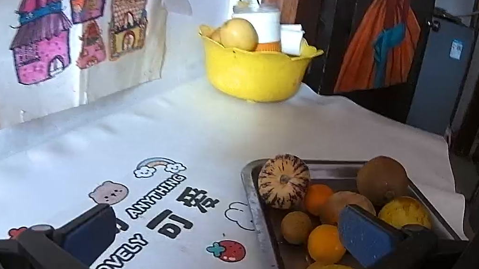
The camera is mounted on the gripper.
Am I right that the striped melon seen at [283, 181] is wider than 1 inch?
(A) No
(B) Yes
(B)
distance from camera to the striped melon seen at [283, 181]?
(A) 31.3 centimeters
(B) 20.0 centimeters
(A)
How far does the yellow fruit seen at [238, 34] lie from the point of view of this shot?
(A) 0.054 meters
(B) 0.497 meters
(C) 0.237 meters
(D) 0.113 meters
(B)
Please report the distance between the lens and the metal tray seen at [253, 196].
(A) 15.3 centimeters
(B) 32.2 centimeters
(B)
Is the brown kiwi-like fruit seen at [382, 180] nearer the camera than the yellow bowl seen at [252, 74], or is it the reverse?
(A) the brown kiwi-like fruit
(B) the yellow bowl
(A)
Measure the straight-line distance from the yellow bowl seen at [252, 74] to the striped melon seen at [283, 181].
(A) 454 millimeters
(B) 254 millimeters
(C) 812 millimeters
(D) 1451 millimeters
(B)
